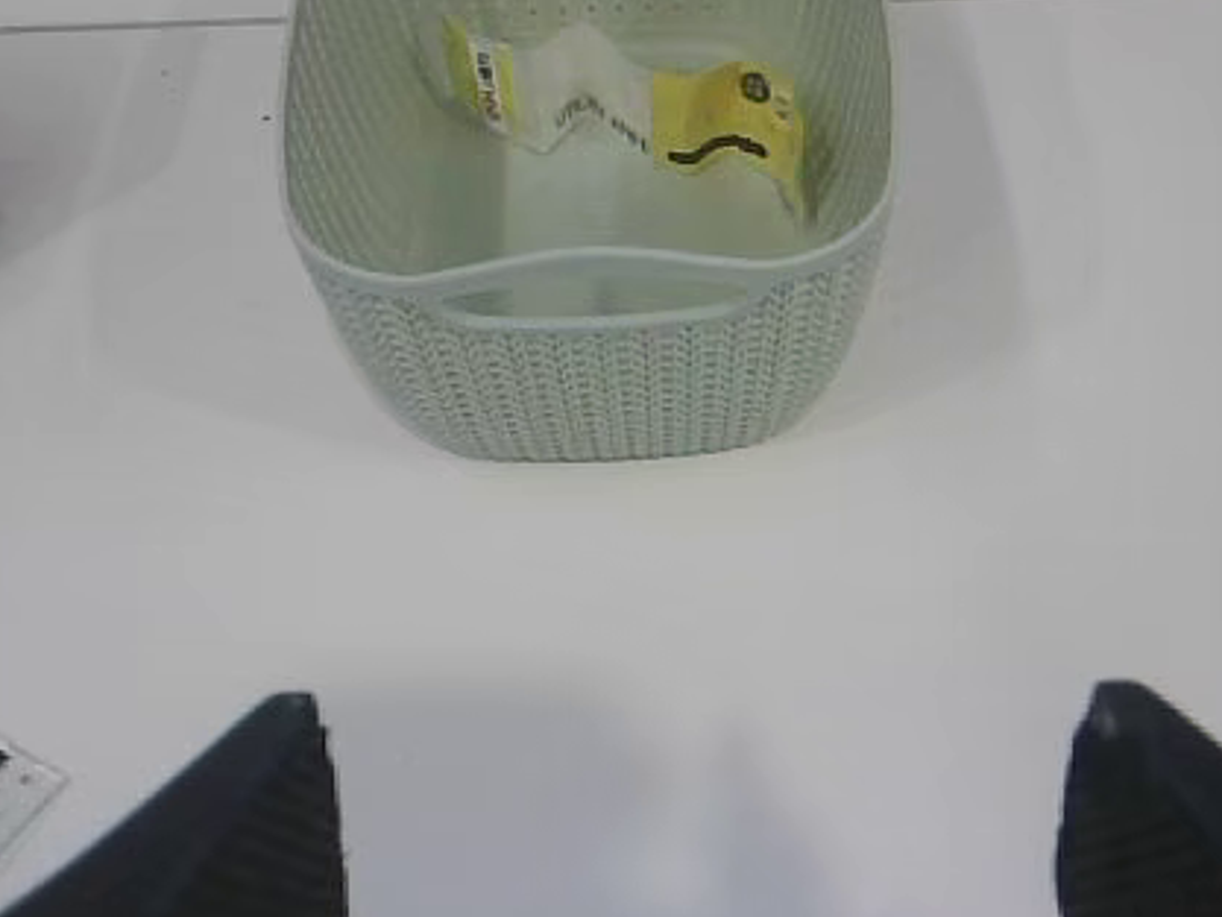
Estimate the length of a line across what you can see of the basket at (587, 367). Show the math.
True size ≈ 15.8 cm
Edges: (282, 121), (892, 121)
Size in pixels = 892 − 282 = 610 px
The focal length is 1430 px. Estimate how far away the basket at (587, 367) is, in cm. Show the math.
Distance = focal length × true size ÷ size in pixels = 1430 × 15.8 ÷ 610 = 37.0 cm
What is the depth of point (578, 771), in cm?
35.5
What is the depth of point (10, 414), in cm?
42.4
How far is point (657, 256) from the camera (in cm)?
31.9
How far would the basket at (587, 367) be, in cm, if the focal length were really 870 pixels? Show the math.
Distance = focal length × true size ÷ size in pixels = 870 × 15.8 ÷ 610 = 22.5 cm
